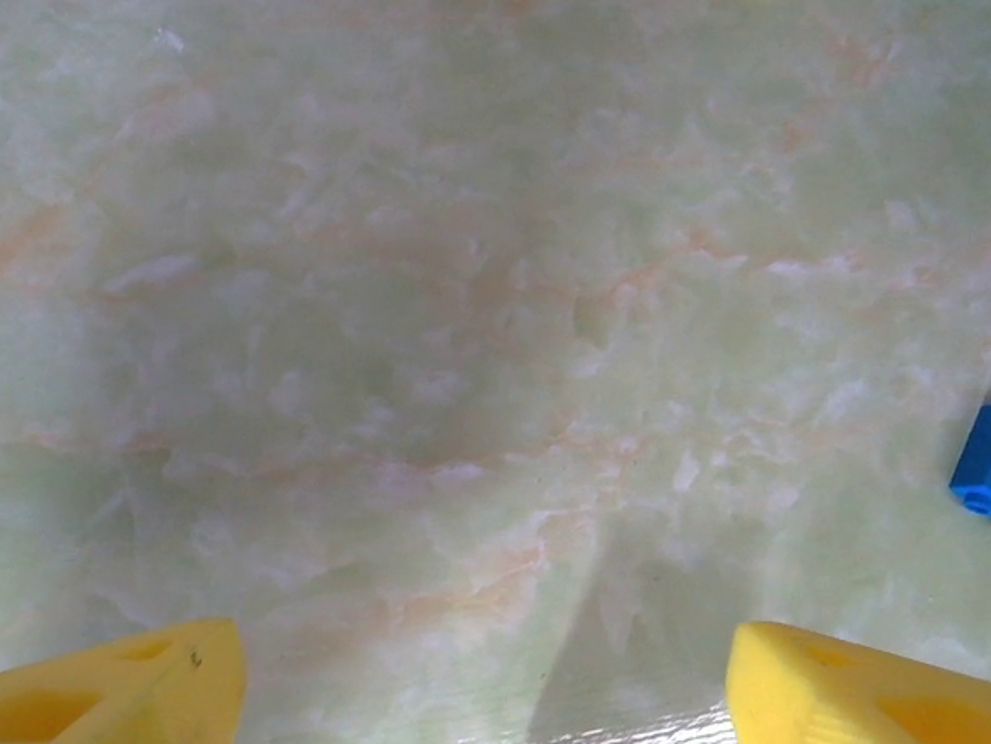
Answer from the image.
In the photo, the blue lego is found to the right of the gripper.
The remaining forward travel before the fingers are even with the blue lego is 133 millimeters.
